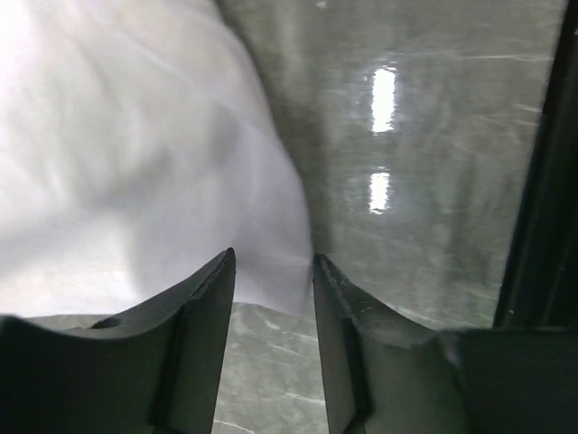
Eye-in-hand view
The distance from the camera to the spot at [379, 383] comes out to 0.05m.
The distance from the camera to the spot at [250, 123] comes out to 0.13m.
The distance from the camera to the spot at [187, 240] comes out to 0.15m.
The distance from the camera to the spot at [275, 164] comes out to 0.14m.
The distance from the camera to the spot at [573, 218] comes out to 0.14m.
The distance from the camera to the spot at [367, 44] comes out to 0.12m.
